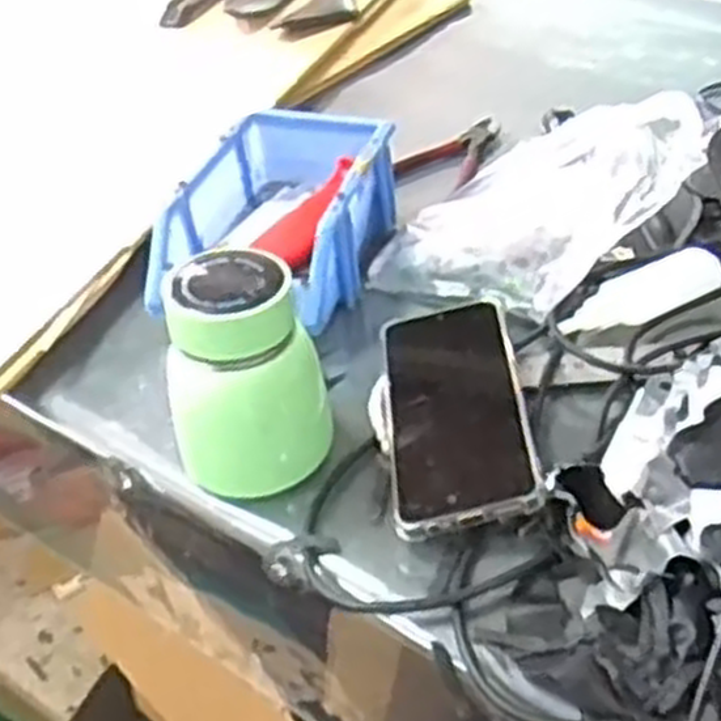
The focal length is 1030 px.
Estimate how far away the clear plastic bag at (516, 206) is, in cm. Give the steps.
Opposite edges: (367, 286), (697, 106)
Physical size parallel to the image plane ≈ 24.4 cm
Apparent size = √((697 - 367)² + (286 - 106)²) = 376 px
Distance from the camera = focal length × physical size / apparent size = 1030 × 24.4 / 376 = 66.8 cm
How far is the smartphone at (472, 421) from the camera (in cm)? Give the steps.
Opposite edges: (421, 315), (471, 527)
Physical size parallel to the image plane ≈ 12.3 cm
Apparent size = √((471 - 421)² + (527 - 315)²) = 218 px
Distance from the camera = focal length × physical size / apparent size = 1030 × 12.3 / 218 = 58.1 cm
